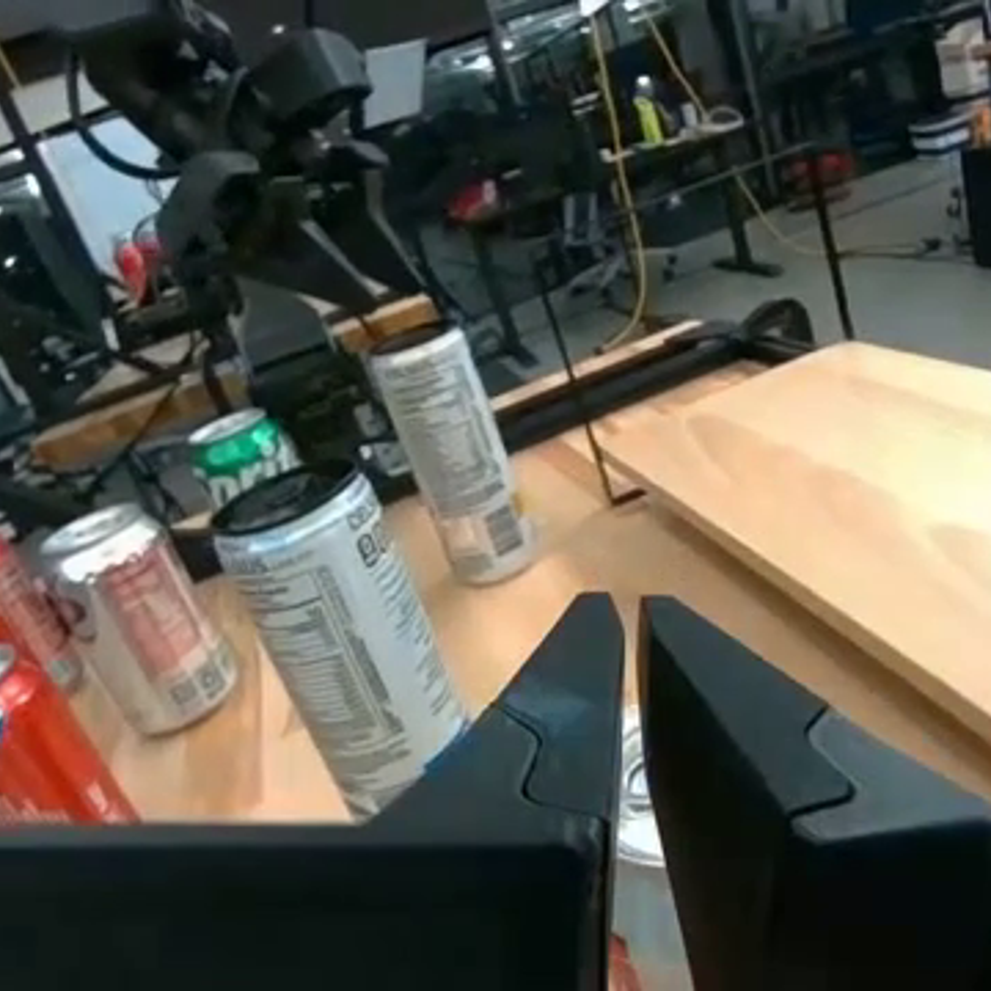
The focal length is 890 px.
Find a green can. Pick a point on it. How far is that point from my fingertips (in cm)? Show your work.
Where the fingertips would meet: pixel (650, 645), depth ≈ 10.9 cm
Green can: pixel (243, 452), depth ≈ 63.0 cm
Ahead = object depth - fingertip depth = 63.0 - 10.9 = 52.1 cm
Right of the fingertips ≈ -23.8 cm
Down from the fingertips ≈ -4.8 cm
Total distance = √(ahead² + right² + down²) = √(52.1² + (-23.8)² + (-4.8)²) = 57.5 cm
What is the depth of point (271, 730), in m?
0.512
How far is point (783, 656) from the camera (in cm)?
38.3
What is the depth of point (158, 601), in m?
0.527
